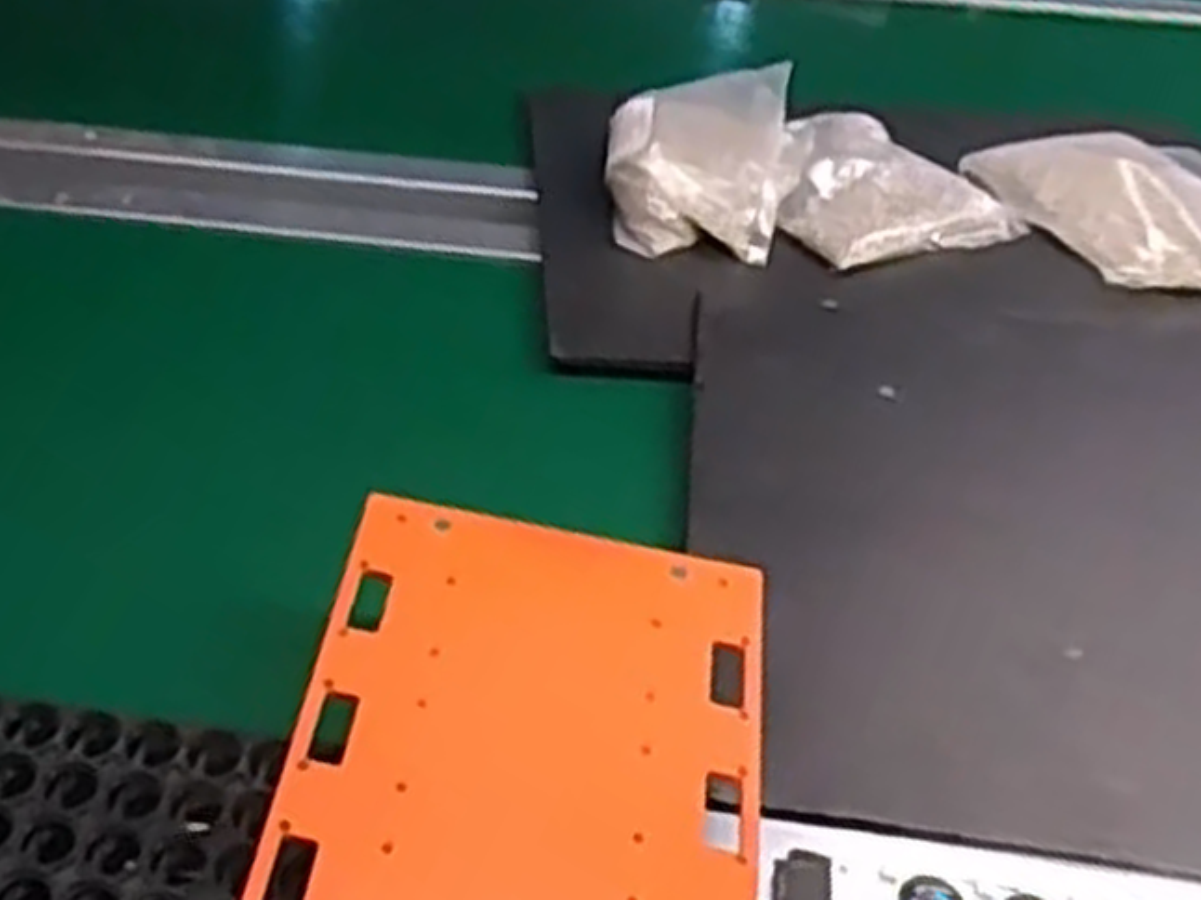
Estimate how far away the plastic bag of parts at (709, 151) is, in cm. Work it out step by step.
Endpoints: (746, 69), (747, 264)
Actual span ≈ 12.5 cm
Span in pixels = √((747 − 746)² + (264 − 69)²) = 195 px
Focal length ≈ 1450 px
Depth = focal length × actual span ÷ span in pixels = 1450 × 12.5 ÷ 195 = 92.9 cm
